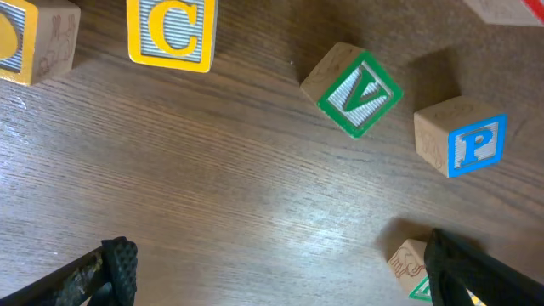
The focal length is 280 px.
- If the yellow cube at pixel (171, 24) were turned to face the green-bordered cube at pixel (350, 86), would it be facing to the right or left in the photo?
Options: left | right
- right
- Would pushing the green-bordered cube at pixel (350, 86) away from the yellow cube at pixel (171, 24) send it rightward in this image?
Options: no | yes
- yes
